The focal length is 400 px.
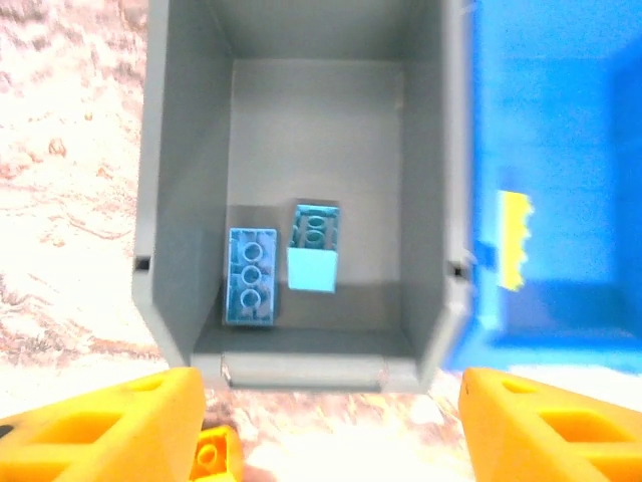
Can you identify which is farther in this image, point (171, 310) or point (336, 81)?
point (336, 81)

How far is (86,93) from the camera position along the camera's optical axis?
0.997 feet

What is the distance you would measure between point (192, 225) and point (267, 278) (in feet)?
0.222

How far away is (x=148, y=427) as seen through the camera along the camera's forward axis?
2.66 inches

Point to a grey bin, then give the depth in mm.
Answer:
[181, 201], 205 mm

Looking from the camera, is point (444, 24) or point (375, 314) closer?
point (444, 24)

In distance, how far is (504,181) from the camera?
290 millimetres

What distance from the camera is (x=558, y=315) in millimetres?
283

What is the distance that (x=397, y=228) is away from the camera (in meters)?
0.288

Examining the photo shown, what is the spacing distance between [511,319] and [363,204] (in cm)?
13.5

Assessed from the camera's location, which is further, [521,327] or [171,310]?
[521,327]

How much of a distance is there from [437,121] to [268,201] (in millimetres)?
140

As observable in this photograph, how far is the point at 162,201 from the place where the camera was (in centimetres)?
18.2

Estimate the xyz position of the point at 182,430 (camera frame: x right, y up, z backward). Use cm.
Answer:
(-3.0, -3.9, -8.1)

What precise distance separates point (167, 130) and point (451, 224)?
0.140 metres

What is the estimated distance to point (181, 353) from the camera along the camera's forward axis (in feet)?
0.687

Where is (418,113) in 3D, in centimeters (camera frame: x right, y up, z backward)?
(5.7, 7.8, -24.1)

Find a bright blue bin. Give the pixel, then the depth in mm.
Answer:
(562, 151), 291 mm

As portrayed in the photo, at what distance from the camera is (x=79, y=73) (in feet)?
1.002
